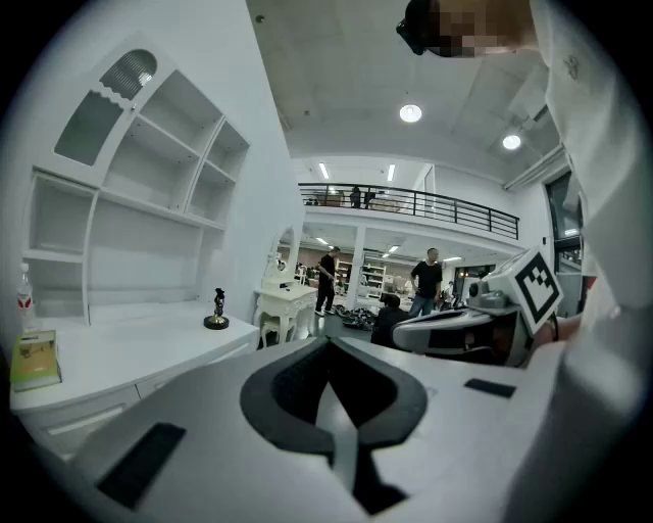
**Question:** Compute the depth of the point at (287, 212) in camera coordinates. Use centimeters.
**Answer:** 205.4 cm

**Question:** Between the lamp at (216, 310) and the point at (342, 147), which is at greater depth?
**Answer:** the point at (342, 147)

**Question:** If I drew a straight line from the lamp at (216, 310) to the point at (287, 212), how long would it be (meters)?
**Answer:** 1.673 m

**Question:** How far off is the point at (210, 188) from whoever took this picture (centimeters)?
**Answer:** 88.7 cm

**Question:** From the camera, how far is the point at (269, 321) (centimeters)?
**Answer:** 167.1 cm

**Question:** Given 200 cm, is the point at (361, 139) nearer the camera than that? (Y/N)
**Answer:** N

